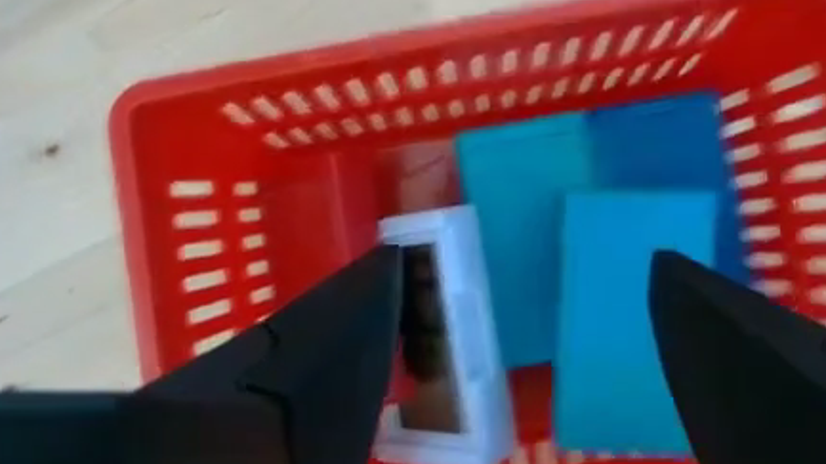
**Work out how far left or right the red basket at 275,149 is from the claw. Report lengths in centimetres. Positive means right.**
-6.1

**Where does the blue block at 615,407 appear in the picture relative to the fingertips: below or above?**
below

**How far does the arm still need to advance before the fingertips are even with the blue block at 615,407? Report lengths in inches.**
0.7

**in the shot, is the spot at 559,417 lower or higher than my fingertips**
lower

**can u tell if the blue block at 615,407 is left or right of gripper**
right

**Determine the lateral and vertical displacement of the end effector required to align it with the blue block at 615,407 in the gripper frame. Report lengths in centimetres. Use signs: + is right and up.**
[2.4, -4.6]

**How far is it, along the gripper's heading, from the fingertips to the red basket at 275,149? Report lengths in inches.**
2.4

